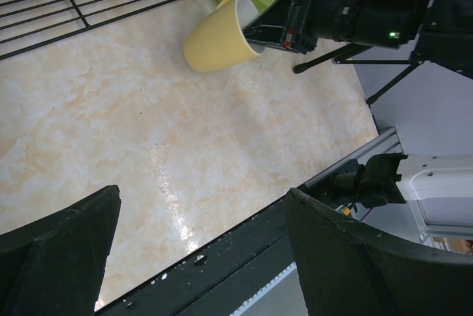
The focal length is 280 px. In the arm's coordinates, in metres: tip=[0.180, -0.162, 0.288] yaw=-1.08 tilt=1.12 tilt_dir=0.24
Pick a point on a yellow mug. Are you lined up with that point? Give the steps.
Yellow mug: at (216, 46)
Going straight down, the gripper lands at: (106, 205)
Offset right in the image ≈ 0.112 m
Offset up in the image ≈ 0.210 m
Image right, in the arm's axes = (cos(yaw), sin(yaw)) = (cos(-1.08), sin(-1.08)) = (0.471, -0.882)
Image up, in the arm's axes = (-sin(yaw), cos(yaw)) = (0.882, 0.471)
Move = offset right × image right + offset up × image up = 0.112 × (0.471, -0.882) + 0.210 × (0.882, 0.471) = (0.238, 0.000) m
Goal = tip + move = (0.180, -0.162) + (0.238, 0.000) = (0.418, -0.162) m
Distance to move = √(0.238² + 0.000²) = 0.238 m
Lined up (within 0.02 m)? 0.238 ≥ 0.02, so no
